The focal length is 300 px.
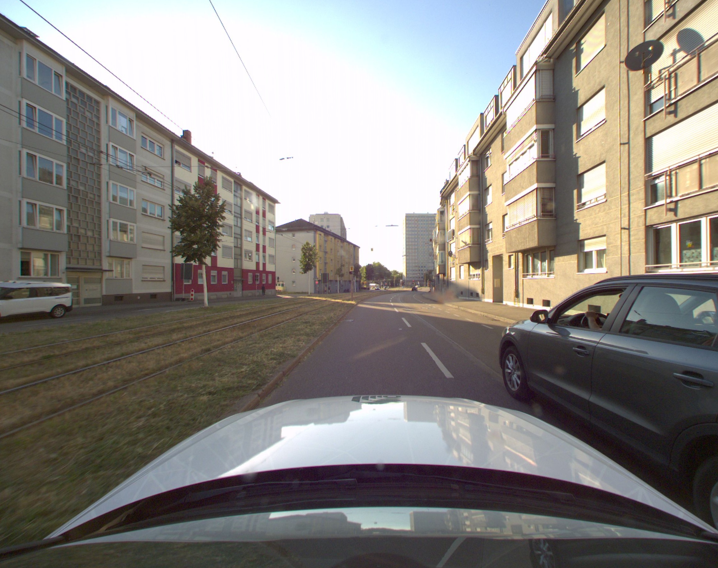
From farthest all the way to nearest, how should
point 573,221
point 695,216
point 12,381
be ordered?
point 573,221, point 695,216, point 12,381

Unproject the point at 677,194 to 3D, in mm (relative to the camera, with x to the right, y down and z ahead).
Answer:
(8906, -2444, 7945)

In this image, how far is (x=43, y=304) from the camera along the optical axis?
15.7m

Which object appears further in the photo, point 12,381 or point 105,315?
point 105,315

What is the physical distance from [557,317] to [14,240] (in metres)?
25.7

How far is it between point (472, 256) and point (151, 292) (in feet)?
90.2

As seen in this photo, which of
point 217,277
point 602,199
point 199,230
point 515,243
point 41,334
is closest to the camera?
point 41,334

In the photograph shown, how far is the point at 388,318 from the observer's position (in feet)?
43.7

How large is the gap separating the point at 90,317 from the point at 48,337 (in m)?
9.26

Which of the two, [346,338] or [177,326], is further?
[177,326]

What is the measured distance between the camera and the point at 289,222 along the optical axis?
247 feet

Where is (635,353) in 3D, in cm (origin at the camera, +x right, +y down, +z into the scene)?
(193, 48, 201)

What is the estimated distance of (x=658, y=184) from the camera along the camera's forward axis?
8.69 m

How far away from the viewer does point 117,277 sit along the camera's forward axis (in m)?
25.0

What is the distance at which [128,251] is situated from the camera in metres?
24.3

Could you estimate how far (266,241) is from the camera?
1923 inches

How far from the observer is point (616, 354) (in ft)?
7.06

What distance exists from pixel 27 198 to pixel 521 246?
27.4m

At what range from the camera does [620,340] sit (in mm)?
2237

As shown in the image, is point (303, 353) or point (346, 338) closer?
point (303, 353)

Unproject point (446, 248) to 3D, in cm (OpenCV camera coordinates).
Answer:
(1074, -422, 3610)

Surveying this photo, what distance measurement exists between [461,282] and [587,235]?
18.2 metres

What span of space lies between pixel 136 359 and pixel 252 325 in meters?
4.81
